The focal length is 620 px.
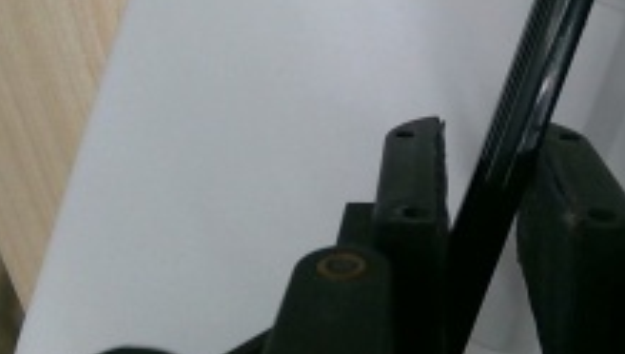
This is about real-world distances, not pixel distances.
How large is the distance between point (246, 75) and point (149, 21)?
32 millimetres

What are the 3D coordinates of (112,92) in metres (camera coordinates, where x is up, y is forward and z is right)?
(0.024, 0.182, -0.054)

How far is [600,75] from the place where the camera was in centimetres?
14.7

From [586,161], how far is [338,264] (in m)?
0.040

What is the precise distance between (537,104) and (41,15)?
6.12 inches

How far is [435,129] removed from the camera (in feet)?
0.360

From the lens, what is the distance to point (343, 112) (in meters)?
0.164

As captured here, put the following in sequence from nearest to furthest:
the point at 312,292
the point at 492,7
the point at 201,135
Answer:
1. the point at 312,292
2. the point at 492,7
3. the point at 201,135

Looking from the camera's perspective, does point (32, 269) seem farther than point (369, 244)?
Yes

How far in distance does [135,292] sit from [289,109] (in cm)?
6.7

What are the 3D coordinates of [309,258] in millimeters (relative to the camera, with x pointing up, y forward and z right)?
(-10, 76, 0)

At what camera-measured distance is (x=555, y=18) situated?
82 mm

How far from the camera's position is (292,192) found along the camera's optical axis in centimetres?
17.1

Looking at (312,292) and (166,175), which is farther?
(166,175)

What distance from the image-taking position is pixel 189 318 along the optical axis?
182 mm

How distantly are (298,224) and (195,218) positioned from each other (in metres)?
0.029

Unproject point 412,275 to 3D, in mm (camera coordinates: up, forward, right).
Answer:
(-12, 77, 13)

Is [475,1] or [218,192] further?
[218,192]

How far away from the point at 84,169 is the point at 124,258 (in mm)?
27

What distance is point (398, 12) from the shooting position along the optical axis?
0.516ft

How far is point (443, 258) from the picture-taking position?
3.06 inches

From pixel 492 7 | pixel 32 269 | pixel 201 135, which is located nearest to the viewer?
pixel 492 7

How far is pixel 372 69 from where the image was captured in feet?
0.528
